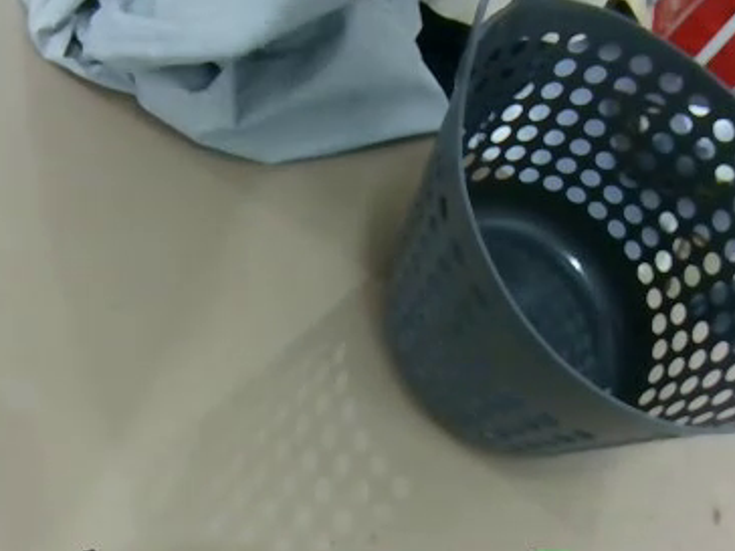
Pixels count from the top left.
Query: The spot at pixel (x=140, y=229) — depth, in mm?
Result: 480
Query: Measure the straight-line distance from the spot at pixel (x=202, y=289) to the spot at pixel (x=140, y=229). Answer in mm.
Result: 62
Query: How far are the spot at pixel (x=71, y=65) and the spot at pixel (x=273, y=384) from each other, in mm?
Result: 288
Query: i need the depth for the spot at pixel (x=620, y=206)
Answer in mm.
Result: 503
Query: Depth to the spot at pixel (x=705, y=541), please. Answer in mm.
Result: 499
